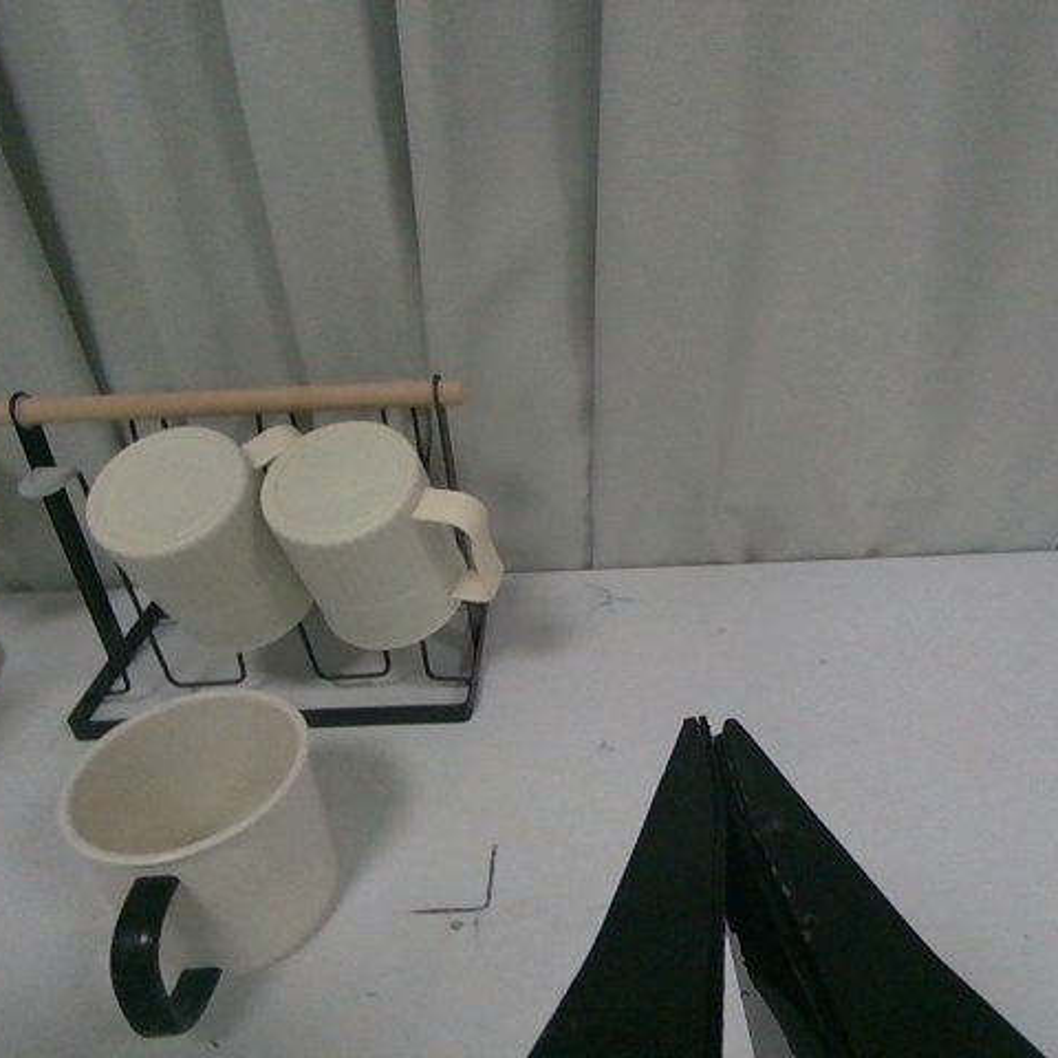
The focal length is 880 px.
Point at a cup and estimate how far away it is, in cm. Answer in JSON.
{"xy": [195, 805], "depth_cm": 40.0}
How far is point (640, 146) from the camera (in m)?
0.426
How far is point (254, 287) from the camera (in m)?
0.474
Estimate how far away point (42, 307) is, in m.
0.481
